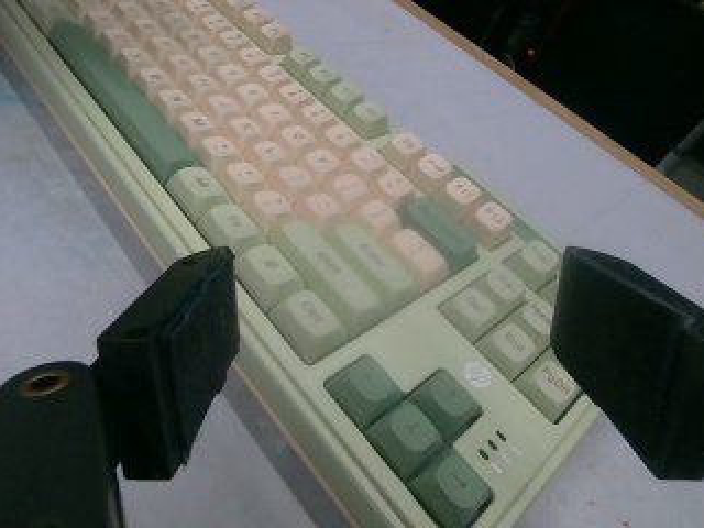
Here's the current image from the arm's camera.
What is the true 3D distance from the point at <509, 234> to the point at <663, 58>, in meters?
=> I'd say 1.644 meters.
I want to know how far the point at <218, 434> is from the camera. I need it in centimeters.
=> Depth: 15.0 centimeters.
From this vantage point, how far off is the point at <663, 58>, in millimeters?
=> I'd estimate 1451 millimeters.
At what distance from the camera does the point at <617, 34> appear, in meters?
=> 1.577 meters or so.
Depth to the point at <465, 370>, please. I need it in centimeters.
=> The camera is 16.6 centimeters from the point at <465, 370>.
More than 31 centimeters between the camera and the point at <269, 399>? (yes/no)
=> no
